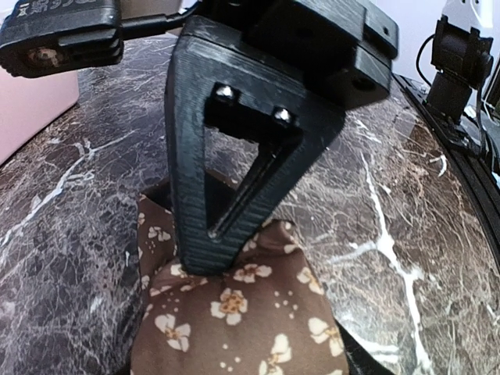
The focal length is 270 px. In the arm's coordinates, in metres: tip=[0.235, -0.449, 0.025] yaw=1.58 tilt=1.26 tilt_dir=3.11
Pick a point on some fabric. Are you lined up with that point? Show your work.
Fabric: at (259, 319)
Where the gripper would land, going straight down: (249, 330)
Gap right in the image ≈ -0.002 m
Gap up in the image ≈ -0.008 m (measured parallel to the ground, though from here the point appears above the landing spot)
Image right, in the arm's axes = (cos(yaw), sin(yaw)) = (cos(1.58), sin(1.58)) = (-0.009, 1.000)
Image up, in the arm's axes = (-sin(yaw), cos(yaw)) = (-1.000, -0.009)
Move = gap right × image right + gap up × image up = -0.002 × (-0.009, 1.000) + (-0.008) × (-1.000, -0.009) = (0.008, -0.002) m
New position = tip + move = (0.235, -0.449) + (0.008, -0.002) = (0.243, -0.451) m
Length of the move = √(0.008² + (-0.002)²) = 0.008 m
Lined up (within 0.02 m)? 0.008 < 0.02, so yes
